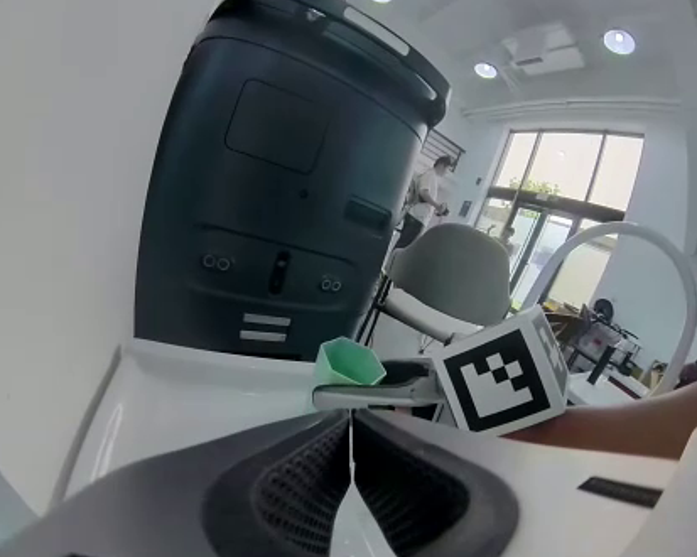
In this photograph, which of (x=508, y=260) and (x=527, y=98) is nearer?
(x=508, y=260)

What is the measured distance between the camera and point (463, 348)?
14.8 cm

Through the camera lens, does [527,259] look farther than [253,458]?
Yes

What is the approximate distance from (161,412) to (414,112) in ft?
2.084

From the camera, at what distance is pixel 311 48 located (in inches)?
13.52

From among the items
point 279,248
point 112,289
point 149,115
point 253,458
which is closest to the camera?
point 253,458

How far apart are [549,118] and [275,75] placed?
6.576 metres

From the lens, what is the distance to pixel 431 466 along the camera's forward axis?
60 millimetres

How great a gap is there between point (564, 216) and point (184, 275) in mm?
5773

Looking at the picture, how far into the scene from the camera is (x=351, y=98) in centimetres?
40.7

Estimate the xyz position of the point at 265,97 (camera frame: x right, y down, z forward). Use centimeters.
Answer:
(-13.3, -29.4, 35.2)

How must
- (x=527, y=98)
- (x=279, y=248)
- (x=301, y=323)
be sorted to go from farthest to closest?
1. (x=527, y=98)
2. (x=301, y=323)
3. (x=279, y=248)

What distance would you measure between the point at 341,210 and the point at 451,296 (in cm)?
48.5

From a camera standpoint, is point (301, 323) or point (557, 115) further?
point (557, 115)

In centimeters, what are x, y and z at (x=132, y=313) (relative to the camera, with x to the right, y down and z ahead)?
(-25.3, 3.9, 24.5)

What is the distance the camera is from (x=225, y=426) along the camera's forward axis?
0.204 meters

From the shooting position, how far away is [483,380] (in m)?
0.139

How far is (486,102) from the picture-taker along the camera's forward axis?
4.903 metres

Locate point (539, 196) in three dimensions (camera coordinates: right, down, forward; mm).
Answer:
(3929, -1712, 4430)

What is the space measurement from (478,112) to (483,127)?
0.447m

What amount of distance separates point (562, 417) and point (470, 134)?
23.987 feet

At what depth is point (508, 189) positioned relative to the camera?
16.531 feet

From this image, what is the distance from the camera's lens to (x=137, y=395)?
185 mm
